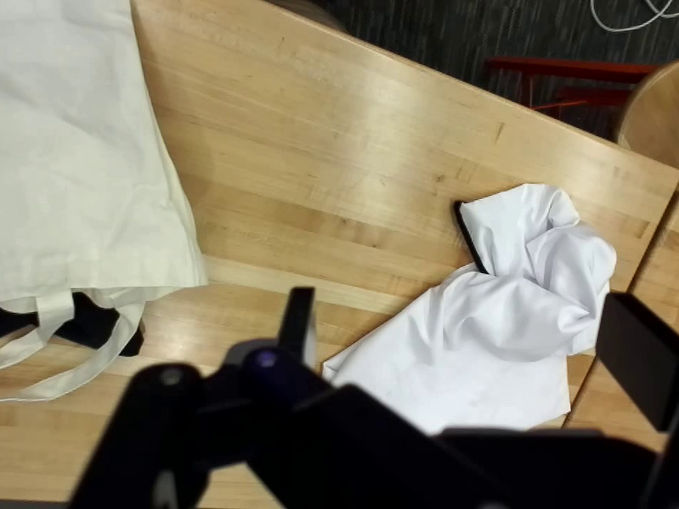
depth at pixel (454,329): 629 mm
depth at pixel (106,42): 423 mm
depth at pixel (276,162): 542 mm
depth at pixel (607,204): 678 mm
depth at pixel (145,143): 411 mm
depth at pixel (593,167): 651 mm
